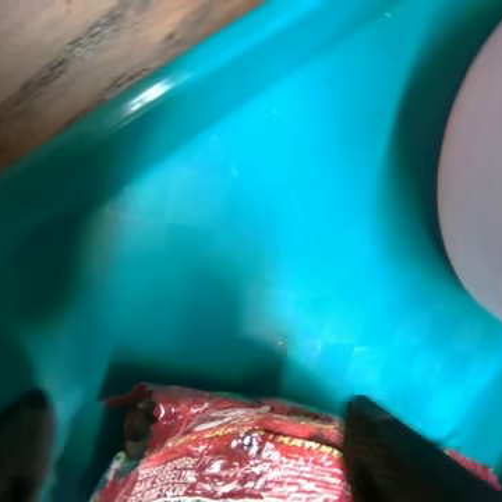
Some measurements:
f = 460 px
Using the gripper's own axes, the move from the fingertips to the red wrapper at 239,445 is 0.9 cm to the right, 0.7 cm down and 0.2 cm back.
